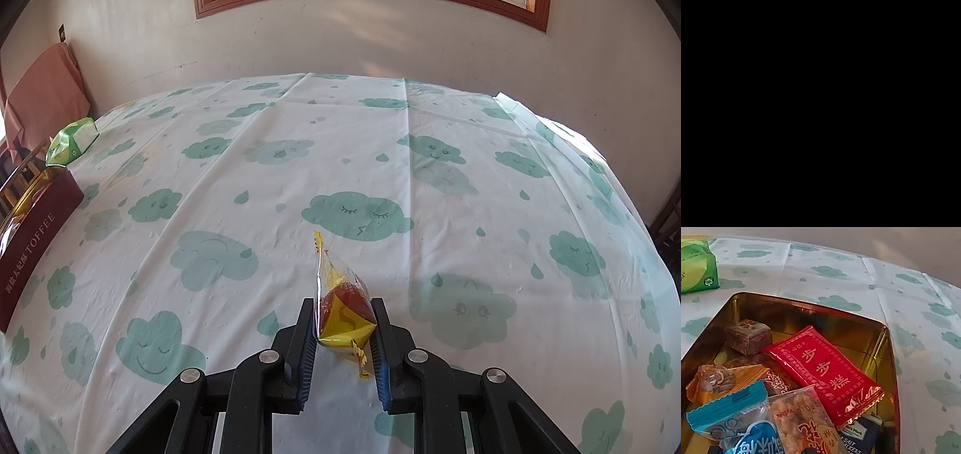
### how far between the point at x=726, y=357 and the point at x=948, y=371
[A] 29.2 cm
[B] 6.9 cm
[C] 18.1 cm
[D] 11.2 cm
A

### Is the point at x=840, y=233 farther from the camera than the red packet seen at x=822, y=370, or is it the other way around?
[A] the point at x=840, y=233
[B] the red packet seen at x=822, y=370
A

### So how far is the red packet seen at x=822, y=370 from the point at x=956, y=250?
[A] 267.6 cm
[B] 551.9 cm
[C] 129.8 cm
C

